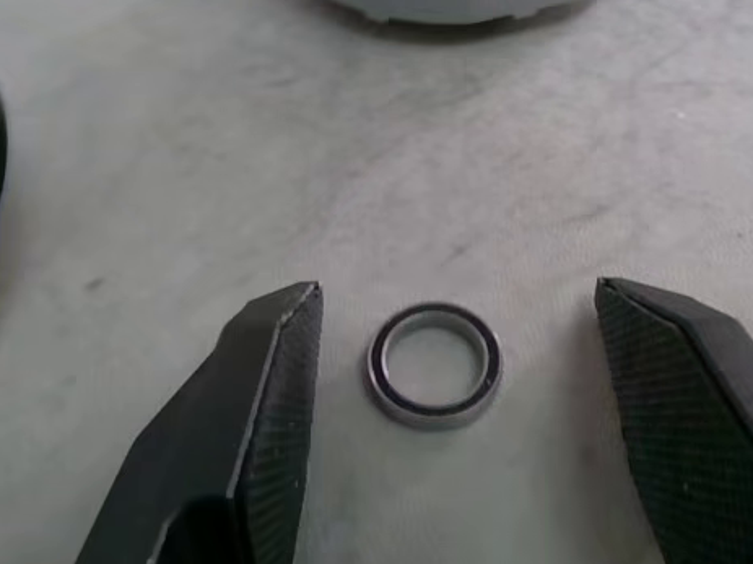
How broad is the tiny metal washer at x=451, y=317 (centimetres)?
Answer:
~2.1 cm.
What's the range from the camera to the tiny metal washer at x=451, y=317 (centimetres)?
Answer:
~10.7 cm.
